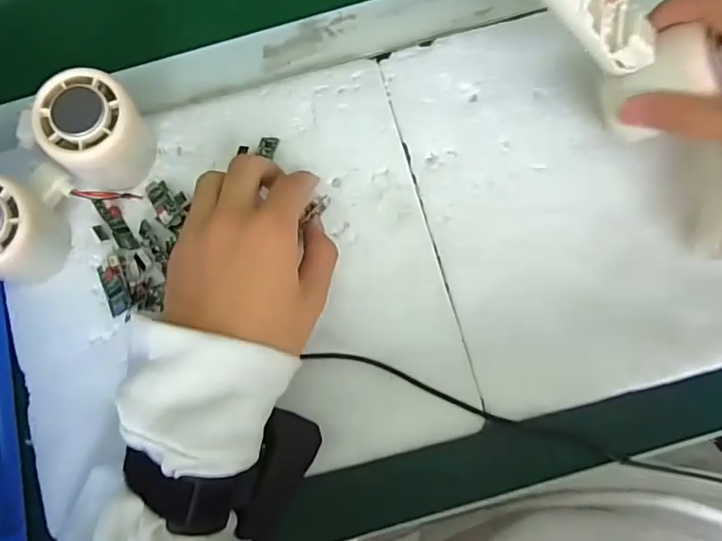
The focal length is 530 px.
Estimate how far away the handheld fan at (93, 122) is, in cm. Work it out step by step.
Opposite edges: (32, 133), (151, 133)
Real size ≈ 7.1 cm
Apparent size = 151 − 32 = 119 px
Depth = focal length × real size ÷ apparent size = 530 × 7.1 ÷ 119 = 31.6 cm
